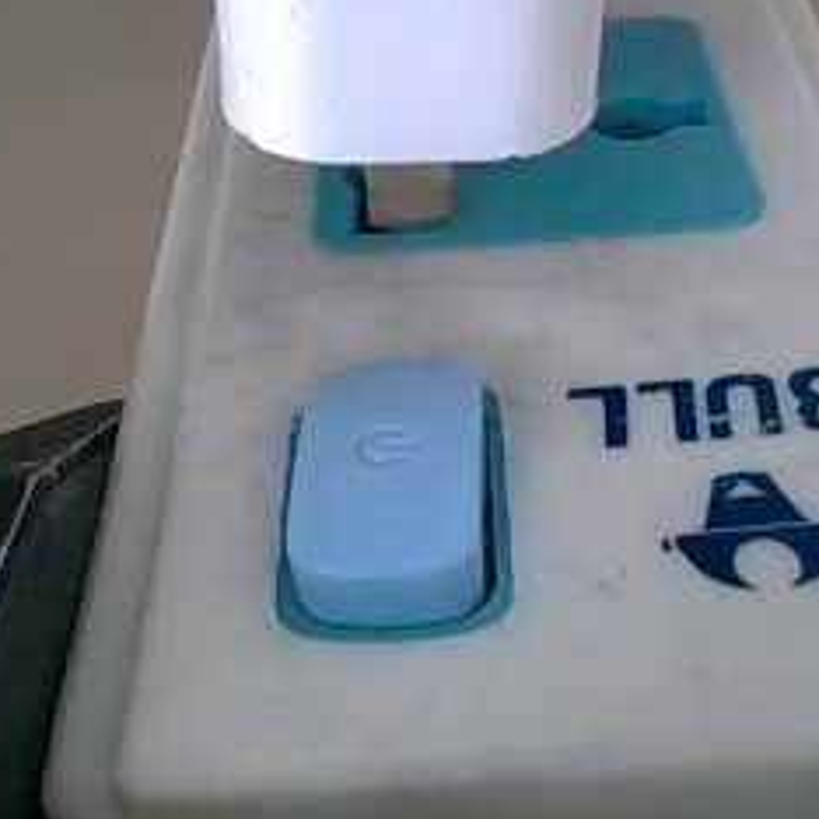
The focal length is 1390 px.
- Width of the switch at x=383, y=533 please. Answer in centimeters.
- 1.1 centimeters
